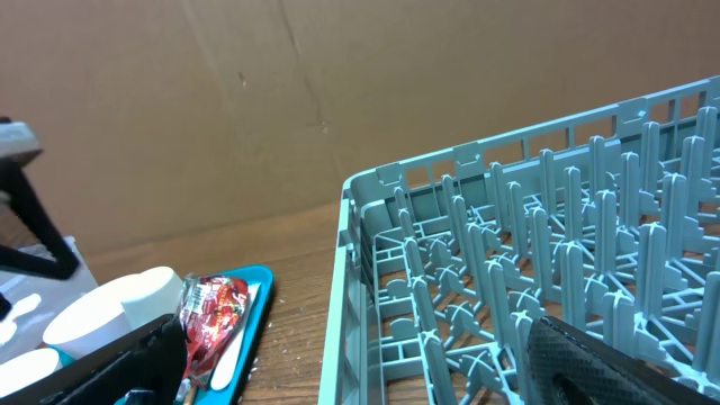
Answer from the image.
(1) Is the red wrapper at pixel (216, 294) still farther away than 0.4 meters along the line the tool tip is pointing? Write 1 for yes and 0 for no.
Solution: 0
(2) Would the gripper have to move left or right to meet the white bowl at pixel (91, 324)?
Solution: left
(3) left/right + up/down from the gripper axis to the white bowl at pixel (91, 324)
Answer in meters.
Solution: left 0.300 meters; down 0.224 meters
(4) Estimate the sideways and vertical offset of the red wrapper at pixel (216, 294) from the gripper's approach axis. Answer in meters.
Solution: left 0.157 meters; down 0.190 meters
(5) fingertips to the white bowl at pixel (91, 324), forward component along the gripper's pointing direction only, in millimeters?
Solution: 239 millimeters
